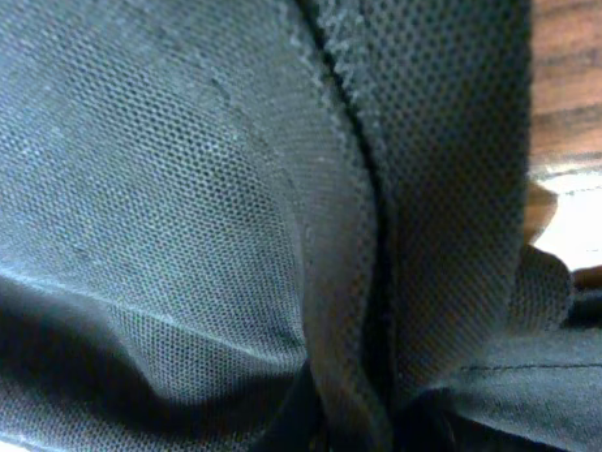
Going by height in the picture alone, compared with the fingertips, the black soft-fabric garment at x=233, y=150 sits higher.
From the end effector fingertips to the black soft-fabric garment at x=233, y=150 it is 54 mm.
